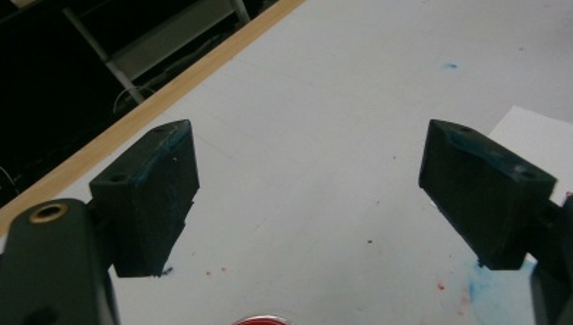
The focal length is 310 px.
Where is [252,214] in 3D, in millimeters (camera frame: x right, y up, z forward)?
(-27, -42, 250)

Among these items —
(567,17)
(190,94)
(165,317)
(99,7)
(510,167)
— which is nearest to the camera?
(510,167)

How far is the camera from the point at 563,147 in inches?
8.09

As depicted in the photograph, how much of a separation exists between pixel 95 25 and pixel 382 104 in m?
1.553

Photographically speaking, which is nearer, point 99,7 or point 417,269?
point 417,269

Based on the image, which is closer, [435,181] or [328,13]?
[435,181]

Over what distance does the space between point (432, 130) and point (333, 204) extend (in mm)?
141

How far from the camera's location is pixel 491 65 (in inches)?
10.76

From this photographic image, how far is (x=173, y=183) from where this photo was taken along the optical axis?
90 mm

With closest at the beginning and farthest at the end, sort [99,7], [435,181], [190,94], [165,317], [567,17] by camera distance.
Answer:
[435,181] < [165,317] < [567,17] < [190,94] < [99,7]

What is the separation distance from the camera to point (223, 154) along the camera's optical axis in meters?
0.308

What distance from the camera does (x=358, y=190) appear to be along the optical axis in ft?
0.773

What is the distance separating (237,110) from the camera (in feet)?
1.148

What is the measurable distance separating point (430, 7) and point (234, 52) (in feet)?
0.866

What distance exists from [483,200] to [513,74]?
245 mm

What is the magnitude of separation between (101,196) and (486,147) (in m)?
0.096

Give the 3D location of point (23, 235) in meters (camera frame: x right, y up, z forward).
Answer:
(-0.052, -0.014, 0.062)

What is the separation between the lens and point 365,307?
18.3 centimetres

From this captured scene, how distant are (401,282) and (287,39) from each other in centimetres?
34.0

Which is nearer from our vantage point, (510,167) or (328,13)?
(510,167)

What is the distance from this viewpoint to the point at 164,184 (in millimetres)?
84

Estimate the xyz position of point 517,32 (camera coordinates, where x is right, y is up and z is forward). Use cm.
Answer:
(22.1, 12.4, 28.9)

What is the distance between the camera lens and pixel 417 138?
0.248 meters
